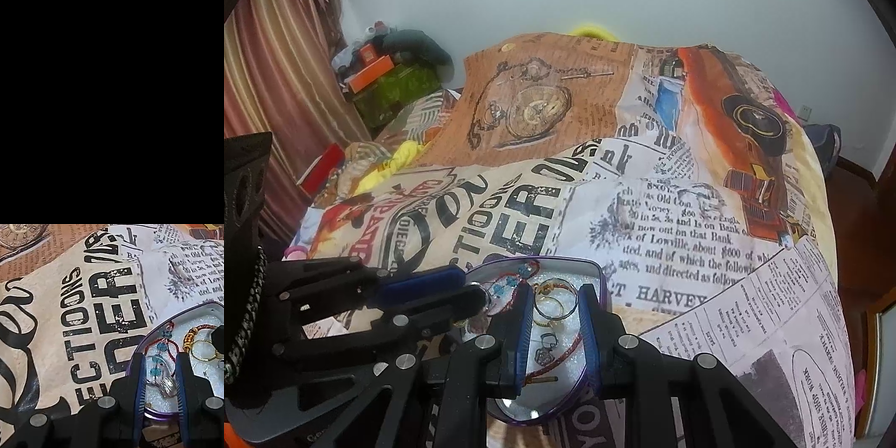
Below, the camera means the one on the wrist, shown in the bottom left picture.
I'm wondering how far the surface at (x=221, y=308) is from the surface at (x=202, y=311). -> 1.7 cm.
I'm wondering how far the surface at (x=63, y=447) is from the surface at (x=127, y=294). -> 14.3 cm.
I'm wondering how far the surface at (x=210, y=244) is from the surface at (x=52, y=342). -> 21.7 cm.
Find the distance between the surface at (x=202, y=311) and the camera. -> 15.6 cm.
which one is more distant the surface at (x=210, y=244) or the surface at (x=52, y=342) -> The surface at (x=210, y=244).
farther from camera: the surface at (x=221, y=308) than the surface at (x=63, y=447)? -> Yes.
Depth reading at the surface at (x=127, y=294)? -> 19.2 cm.
